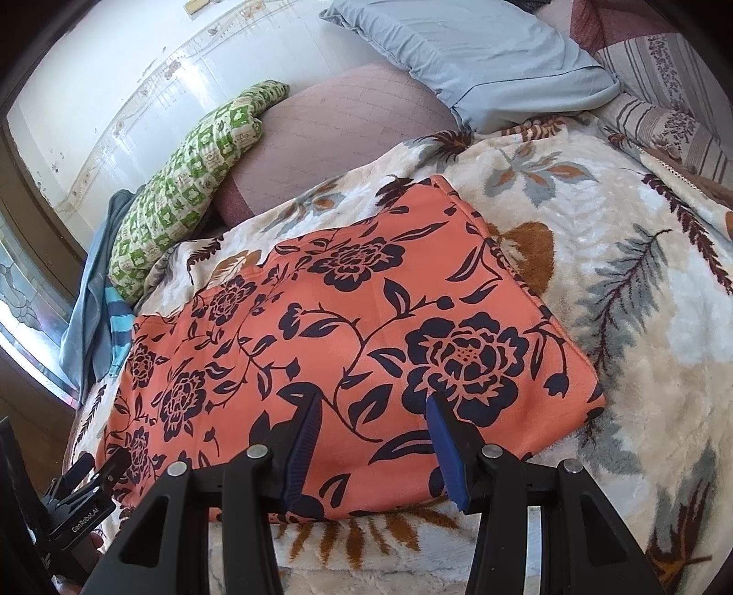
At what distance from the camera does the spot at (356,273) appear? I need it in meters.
0.210 m
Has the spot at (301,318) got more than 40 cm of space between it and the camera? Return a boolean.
false
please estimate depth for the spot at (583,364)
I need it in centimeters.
11.0 cm
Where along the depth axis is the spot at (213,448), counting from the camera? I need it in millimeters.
162 mm
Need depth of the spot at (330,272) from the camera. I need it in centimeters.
21.6 cm
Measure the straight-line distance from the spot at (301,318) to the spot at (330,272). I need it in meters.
0.045 m
